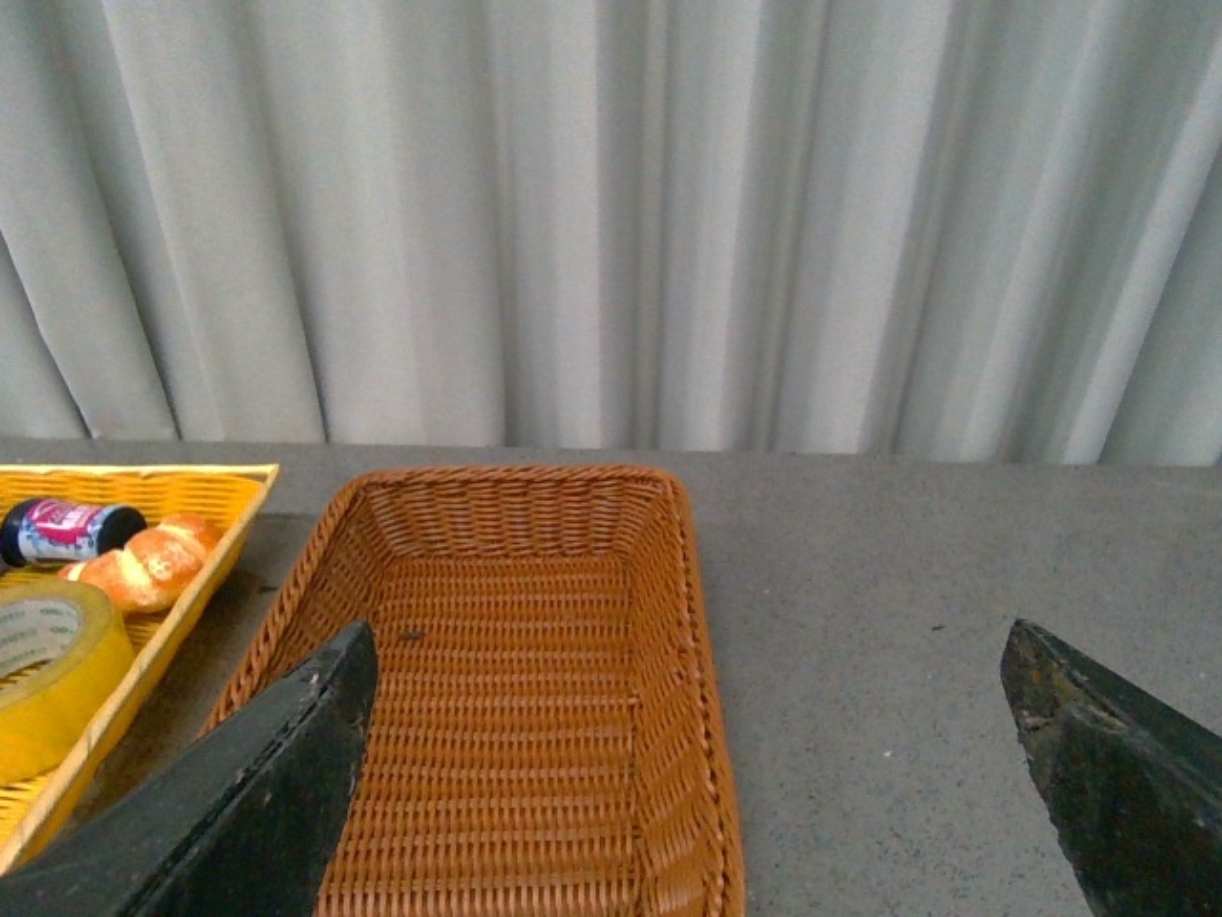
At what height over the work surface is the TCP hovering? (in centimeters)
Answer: Approx. 28.2 cm.
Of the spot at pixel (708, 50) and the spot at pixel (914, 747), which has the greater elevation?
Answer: The spot at pixel (708, 50).
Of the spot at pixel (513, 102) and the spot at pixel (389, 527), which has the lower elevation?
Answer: The spot at pixel (389, 527).
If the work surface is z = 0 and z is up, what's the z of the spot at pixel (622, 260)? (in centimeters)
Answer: Approx. 17.9 cm.
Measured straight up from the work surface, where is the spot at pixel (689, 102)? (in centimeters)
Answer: Approx. 30.5 cm.
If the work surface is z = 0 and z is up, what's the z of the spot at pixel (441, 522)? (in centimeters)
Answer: Approx. 3.9 cm.
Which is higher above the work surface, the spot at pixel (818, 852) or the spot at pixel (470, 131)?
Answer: The spot at pixel (470, 131).
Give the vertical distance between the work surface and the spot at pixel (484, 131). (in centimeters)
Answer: Approx. 28.4 cm.
